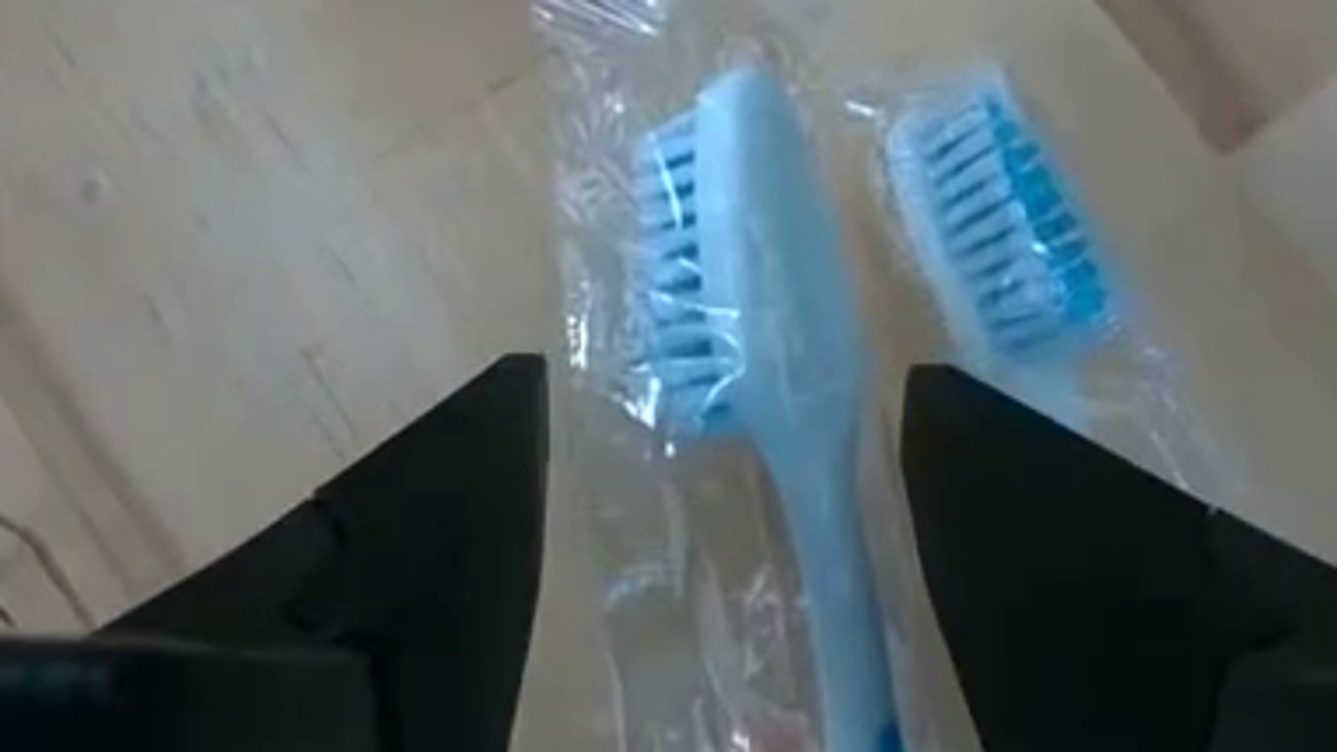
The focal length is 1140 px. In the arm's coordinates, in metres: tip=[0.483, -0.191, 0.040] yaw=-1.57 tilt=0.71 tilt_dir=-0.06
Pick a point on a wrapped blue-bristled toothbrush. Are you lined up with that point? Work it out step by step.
Wrapped blue-bristled toothbrush: at (747, 351)
Where the gripper would land if lowered vertically: (729, 453)
Offset right in the picture ~ 0.001 m
Offset up in the picture ~ 0.010 m
Picture right, in the arm's axes = (cos(yaw), sin(yaw)) = (cos(-1.57), sin(-1.57)) = (0.001, -1.000)
Picture up, in the arm's axes = (-sin(yaw), cos(yaw)) = (1.000, 0.001)
Move = offset right * picture right + offset up * picture up = 0.001 * (0.001, -1.000) + 0.010 * (1.000, 0.001) = (0.010, -0.001) m
Goal = tip + move = (0.483, -0.191) + (0.010, -0.001) = (0.493, -0.192) m
Distance to move = sqrt(0.010**2 + (-0.001)**2) = 0.010 m
Lined up (within 0.02 m)? 0.010 < 0.02, so yes
